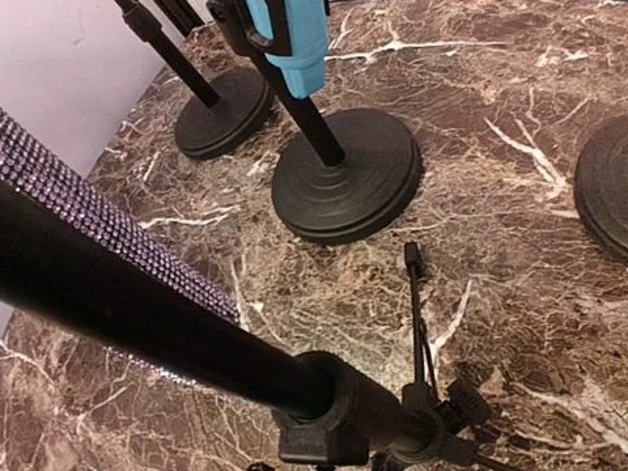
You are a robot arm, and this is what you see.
What's the camera's distance to the surface at (126,465) in centimetres? A rough figure will do. -> 28
Depth-wise, the surface at (472,34) or the surface at (569,158): which comes first? -> surface at (569,158)
quick q: the surface at (506,389) farther from cam than the surface at (454,79)? -> No.
